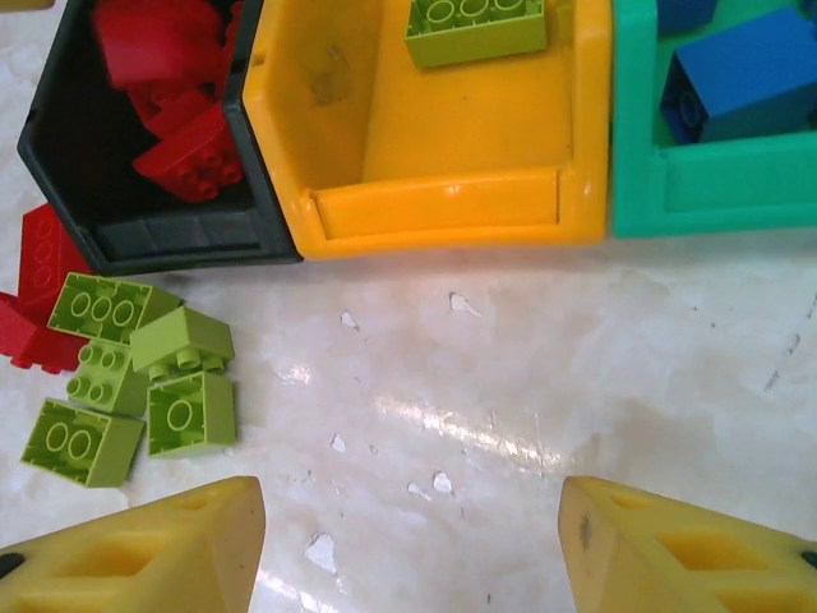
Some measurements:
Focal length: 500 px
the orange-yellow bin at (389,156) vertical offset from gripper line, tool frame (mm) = 34 up
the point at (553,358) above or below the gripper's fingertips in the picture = above
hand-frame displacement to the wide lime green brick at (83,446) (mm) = 156 to the left; 90 down; 119 forward
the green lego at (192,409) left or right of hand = left
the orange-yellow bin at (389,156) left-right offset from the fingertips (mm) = 9 to the left
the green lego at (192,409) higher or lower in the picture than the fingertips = higher
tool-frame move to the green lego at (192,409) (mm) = 93 to the left; 59 down; 108 forward
